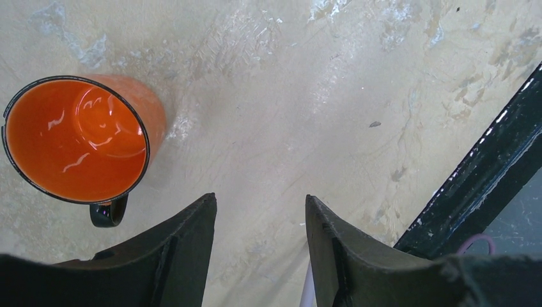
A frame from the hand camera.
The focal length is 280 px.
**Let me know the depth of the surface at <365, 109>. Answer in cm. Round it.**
Maybe 31 cm.

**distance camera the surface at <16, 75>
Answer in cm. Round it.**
Somewhere near 23 cm.

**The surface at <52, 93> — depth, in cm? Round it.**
I'd say 19 cm.

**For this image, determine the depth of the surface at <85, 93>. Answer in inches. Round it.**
Roughly 10 in from the viewpoint.

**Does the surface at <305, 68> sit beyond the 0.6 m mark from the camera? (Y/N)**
N

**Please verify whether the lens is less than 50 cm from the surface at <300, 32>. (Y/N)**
Y

